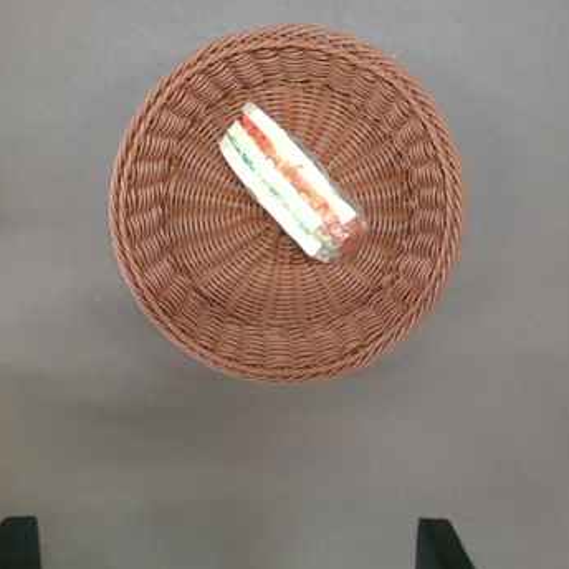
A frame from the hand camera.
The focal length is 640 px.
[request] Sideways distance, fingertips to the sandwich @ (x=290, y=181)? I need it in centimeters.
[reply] 2.1 cm right
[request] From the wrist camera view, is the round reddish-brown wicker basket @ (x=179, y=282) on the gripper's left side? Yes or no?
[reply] yes
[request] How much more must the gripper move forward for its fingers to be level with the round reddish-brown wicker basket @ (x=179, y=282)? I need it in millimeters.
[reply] approximately 427 mm
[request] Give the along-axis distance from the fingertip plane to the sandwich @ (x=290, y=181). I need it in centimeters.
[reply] approximately 33.7 cm
